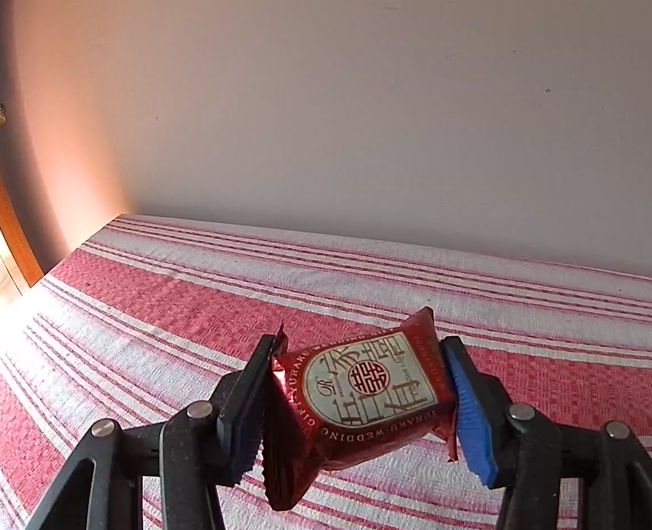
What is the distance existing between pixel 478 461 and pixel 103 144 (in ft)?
1.72

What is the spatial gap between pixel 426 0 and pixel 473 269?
0.703 ft

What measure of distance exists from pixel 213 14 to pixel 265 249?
22.9 centimetres

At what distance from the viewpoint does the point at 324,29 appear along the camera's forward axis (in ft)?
0.75

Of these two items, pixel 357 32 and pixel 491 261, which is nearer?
pixel 357 32

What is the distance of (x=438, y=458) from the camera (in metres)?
0.14

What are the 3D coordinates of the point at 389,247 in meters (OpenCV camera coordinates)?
(0.055, -0.015, 0.298)

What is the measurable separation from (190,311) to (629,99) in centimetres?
37.7

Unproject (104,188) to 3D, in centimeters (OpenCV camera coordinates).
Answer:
(-34.3, -11.2, 44.4)

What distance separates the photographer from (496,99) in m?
0.21

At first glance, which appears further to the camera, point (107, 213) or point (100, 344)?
point (107, 213)

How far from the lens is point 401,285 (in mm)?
254

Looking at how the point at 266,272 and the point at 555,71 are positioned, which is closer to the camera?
the point at 555,71

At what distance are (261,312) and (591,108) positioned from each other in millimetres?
292

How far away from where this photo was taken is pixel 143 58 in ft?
0.97

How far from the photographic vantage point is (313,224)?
342 millimetres

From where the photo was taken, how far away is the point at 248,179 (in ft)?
1.11

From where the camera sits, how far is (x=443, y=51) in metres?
0.21

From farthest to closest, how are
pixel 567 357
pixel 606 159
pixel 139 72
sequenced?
pixel 139 72 > pixel 606 159 > pixel 567 357

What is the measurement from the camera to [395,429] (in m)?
0.08

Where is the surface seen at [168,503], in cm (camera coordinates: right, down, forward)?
(-2.9, 4.2, 4.7)

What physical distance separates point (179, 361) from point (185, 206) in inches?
9.43

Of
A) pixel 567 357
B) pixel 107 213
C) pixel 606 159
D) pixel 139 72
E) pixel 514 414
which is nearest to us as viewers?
pixel 514 414
